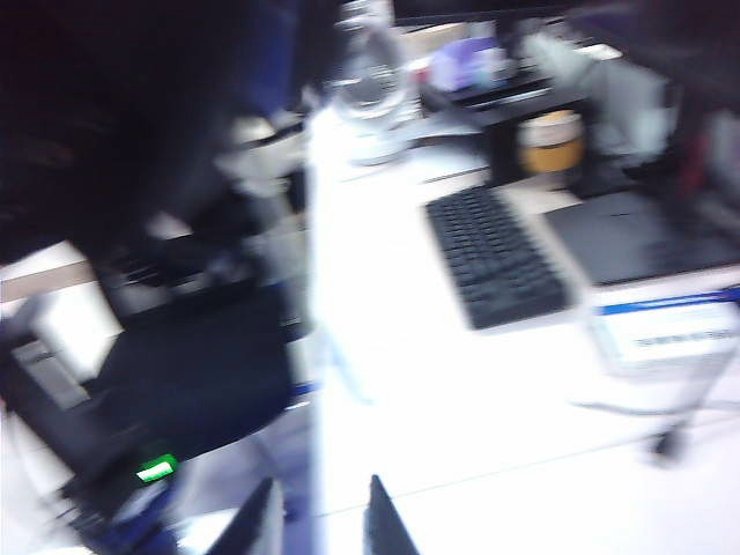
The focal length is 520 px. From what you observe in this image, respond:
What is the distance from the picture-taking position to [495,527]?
44.8 centimetres

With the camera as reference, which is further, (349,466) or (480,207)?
(480,207)

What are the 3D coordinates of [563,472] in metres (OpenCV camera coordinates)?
(0.170, 0.178, 0.479)

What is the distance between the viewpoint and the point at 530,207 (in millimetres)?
892

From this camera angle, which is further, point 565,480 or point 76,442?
point 565,480

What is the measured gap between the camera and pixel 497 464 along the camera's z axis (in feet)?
1.638

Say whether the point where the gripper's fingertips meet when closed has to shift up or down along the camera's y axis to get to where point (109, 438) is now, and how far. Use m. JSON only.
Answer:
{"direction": "down", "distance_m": 0.092}

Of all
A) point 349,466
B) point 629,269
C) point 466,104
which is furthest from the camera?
point 466,104

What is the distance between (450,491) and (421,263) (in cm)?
41.3

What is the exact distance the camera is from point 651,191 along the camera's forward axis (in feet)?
2.752

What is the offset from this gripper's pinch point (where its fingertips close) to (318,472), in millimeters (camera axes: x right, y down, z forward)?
(-50, 161, 437)

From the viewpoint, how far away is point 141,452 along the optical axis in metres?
0.431

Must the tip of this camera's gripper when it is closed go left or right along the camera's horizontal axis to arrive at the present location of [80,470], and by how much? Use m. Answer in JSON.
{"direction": "left", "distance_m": 0.215}

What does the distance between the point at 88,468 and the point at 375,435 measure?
0.269 metres

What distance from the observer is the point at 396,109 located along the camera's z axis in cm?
113.4

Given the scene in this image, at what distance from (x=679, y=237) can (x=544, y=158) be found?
265mm

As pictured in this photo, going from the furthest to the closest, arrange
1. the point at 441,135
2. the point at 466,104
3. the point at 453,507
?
1. the point at 441,135
2. the point at 466,104
3. the point at 453,507

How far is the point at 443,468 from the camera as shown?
508 mm

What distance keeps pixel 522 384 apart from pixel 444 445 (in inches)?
4.56

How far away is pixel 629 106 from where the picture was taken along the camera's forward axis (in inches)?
32.65

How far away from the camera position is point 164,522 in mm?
441

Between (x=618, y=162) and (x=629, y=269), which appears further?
(x=618, y=162)

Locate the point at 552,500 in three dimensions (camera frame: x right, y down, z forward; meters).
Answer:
(0.152, 0.195, 0.459)

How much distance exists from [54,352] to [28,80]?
41.3cm

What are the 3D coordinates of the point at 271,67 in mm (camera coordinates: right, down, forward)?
(-22, -43, 109)

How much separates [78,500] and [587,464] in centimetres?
42.5

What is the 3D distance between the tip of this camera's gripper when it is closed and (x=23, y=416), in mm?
393
